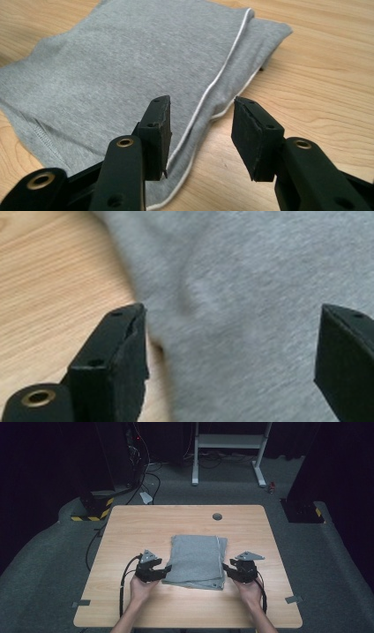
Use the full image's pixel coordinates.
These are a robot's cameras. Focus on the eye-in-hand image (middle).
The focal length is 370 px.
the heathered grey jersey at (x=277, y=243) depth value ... 17 centimeters.
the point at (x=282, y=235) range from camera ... 17 centimeters.
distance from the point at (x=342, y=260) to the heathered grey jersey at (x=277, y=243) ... 4 centimeters.
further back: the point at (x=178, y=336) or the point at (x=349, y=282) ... The point at (x=349, y=282).
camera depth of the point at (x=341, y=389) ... 9 centimeters.
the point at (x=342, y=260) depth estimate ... 18 centimeters.
